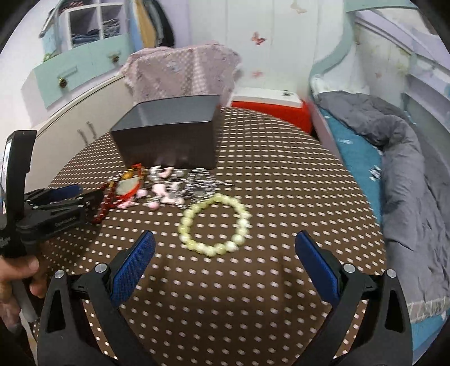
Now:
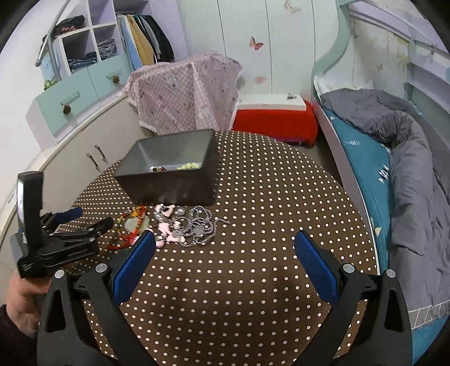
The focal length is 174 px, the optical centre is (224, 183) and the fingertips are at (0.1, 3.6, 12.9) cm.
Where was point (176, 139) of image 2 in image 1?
[178, 103]
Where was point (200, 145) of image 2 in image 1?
[204, 108]
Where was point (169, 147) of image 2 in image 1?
[170, 109]
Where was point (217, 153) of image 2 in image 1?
[221, 120]
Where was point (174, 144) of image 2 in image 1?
[176, 107]
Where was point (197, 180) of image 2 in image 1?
[198, 142]
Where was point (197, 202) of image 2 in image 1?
[197, 165]
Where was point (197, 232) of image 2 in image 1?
[197, 194]
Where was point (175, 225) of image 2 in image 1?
[172, 186]
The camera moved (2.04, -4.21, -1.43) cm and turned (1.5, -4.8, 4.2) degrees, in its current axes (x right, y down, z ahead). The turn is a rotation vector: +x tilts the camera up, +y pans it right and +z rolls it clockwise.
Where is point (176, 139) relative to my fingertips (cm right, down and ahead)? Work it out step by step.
In image 1: (178, 103)
Lens distortion: too large to triangulate
Estimated depth ≈ 27.1 cm
Right of the camera ≈ -7.8 cm
Down from the camera ≈ -7.2 cm
From the fingertips = (right, down, depth) - fingertips = (-7.8, -7.2, 27.1) - (0.1, 3.6, 12.9) = (-7.9, -10.8, 14.2) cm
Between the fingers? no
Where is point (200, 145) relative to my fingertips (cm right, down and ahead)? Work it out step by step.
In image 1: (204, 108)
Lens distortion: too large to triangulate
Estimated depth ≈ 27.7 cm
Right of the camera ≈ -3.9 cm
Down from the camera ≈ -6.2 cm
From the fingertips = (right, down, depth) - fingertips = (-3.9, -6.2, 27.7) - (0.1, 3.6, 12.9) = (-4.0, -9.8, 14.8) cm
Between the fingers? no
